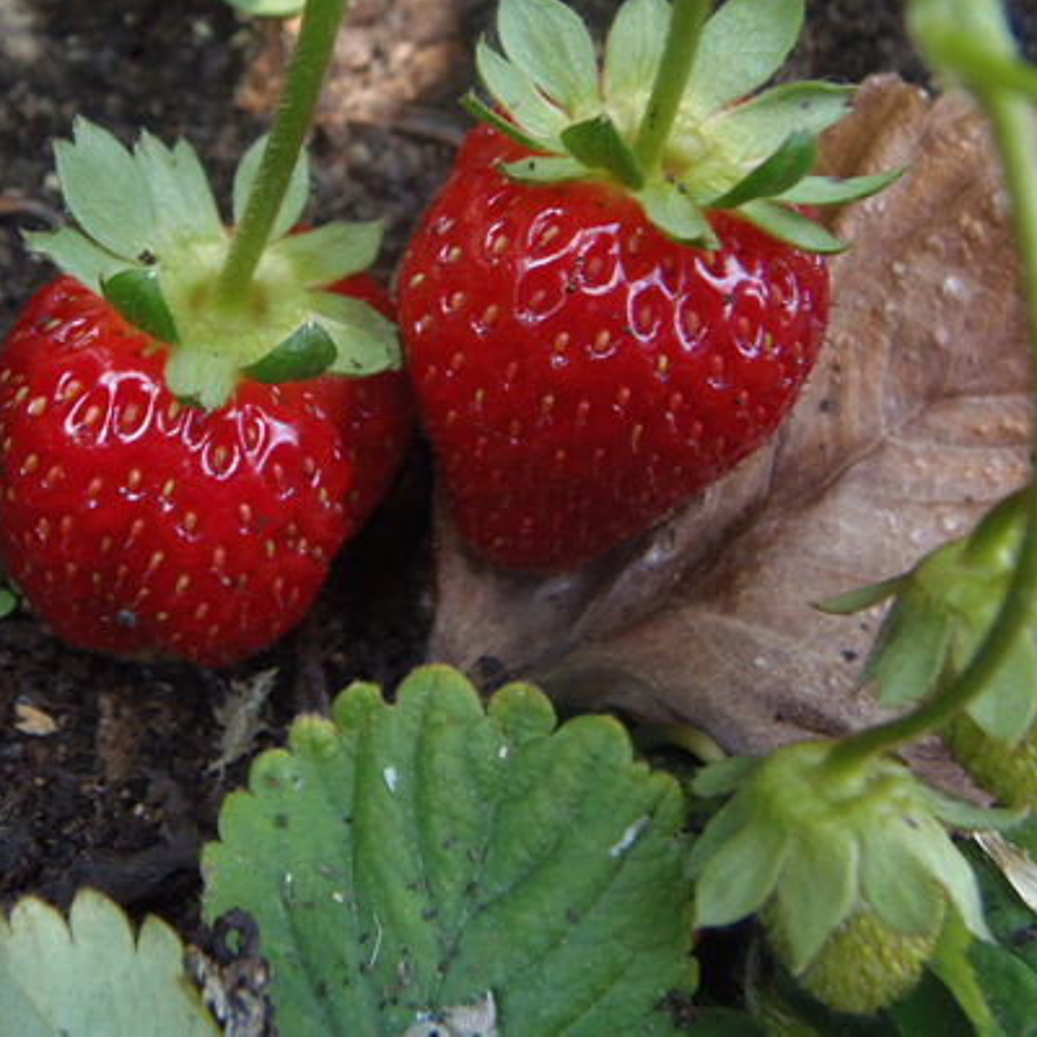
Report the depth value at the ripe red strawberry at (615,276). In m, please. 0.133 m.
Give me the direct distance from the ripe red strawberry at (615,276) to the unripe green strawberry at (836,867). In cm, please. Estimated: 4.0 cm.
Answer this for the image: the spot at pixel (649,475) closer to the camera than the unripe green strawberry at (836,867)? No
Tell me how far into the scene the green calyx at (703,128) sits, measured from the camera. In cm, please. About 13.5 cm from the camera.
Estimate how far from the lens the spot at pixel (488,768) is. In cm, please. Looks like 13.1 cm.
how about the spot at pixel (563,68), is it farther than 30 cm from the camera No
